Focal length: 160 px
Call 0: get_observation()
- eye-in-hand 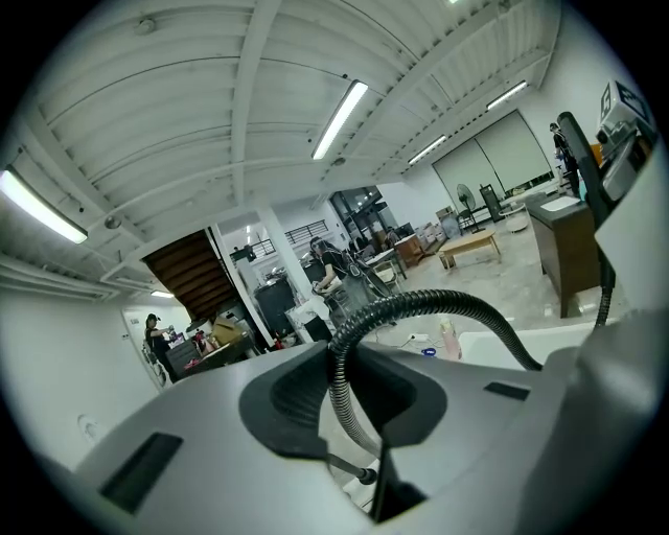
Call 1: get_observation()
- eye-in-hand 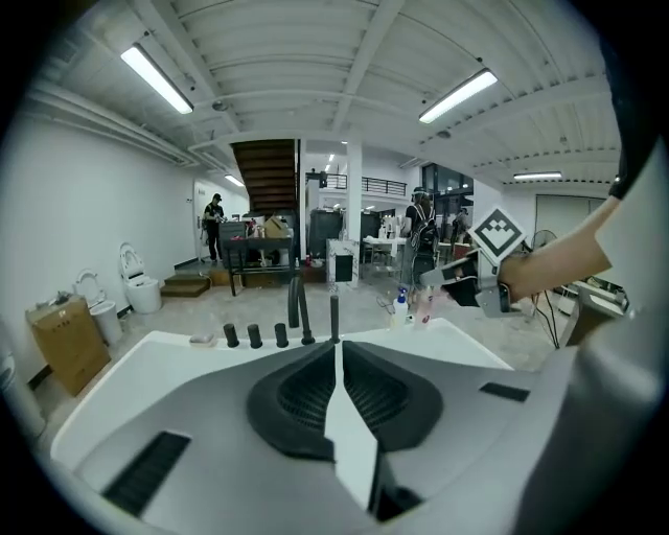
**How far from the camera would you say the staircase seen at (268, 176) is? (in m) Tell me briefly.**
Its depth is about 3.11 meters.

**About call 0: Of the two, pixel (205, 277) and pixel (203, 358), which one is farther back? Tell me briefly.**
Pixel (205, 277) is further.

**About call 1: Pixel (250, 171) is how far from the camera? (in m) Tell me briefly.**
Pixel (250, 171) sits about 2.96 meters away.

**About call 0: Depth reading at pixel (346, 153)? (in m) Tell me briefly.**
Pixel (346, 153) sits about 2.45 meters away.

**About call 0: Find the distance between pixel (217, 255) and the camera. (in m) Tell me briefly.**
About 2.74 meters from the camera.

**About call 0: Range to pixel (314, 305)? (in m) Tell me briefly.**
2.05 meters.

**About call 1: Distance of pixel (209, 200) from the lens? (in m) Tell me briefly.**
Roughly 3.51 meters from the viewpoint.

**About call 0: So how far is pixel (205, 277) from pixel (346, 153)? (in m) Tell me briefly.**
Roughly 3.74 meters.

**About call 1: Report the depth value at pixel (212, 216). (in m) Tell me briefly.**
About 2.87 meters from the camera.

